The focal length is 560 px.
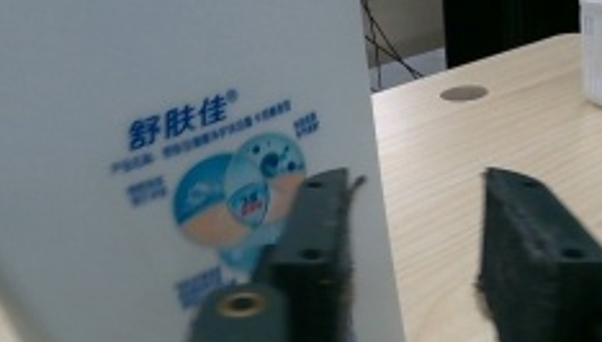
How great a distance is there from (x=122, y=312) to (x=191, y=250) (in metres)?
0.017

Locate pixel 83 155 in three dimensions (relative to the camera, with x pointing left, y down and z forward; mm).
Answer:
(37, -3, 101)

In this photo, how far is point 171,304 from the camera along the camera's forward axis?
0.380ft

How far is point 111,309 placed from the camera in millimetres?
112

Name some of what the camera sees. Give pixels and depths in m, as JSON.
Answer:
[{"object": "white bottle", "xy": [124, 124], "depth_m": 0.102}]

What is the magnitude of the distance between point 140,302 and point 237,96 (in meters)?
0.044

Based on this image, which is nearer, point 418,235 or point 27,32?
point 27,32

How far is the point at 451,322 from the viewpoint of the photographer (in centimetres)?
26.9

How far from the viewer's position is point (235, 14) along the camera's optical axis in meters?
0.105

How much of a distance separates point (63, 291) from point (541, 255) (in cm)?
8.4

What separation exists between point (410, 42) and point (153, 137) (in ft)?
6.141

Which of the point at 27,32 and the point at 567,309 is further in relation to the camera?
the point at 27,32

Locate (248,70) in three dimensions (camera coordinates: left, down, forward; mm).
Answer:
(10, -19, 110)

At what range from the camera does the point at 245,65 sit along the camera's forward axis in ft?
0.357

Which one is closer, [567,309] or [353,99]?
[567,309]

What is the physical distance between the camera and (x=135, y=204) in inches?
4.21

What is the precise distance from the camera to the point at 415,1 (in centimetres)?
183.7

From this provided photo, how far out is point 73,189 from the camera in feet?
0.336
